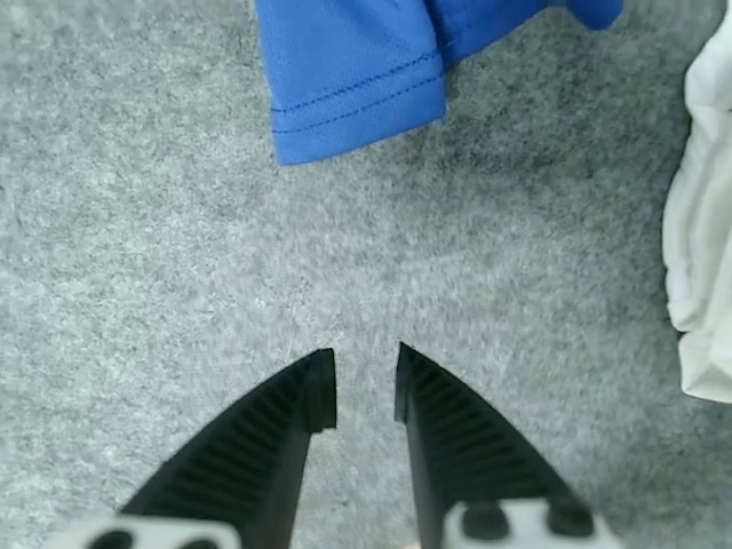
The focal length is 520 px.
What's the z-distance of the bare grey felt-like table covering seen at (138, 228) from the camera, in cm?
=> Estimated at 18.7 cm.
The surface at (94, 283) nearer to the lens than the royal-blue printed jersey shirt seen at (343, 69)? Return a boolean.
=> False
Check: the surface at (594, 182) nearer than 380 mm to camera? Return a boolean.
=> True
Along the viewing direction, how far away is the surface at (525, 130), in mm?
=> Roughly 174 mm.
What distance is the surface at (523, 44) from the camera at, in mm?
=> Depth: 165 mm.
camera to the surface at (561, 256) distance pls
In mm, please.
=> 188 mm from the camera.
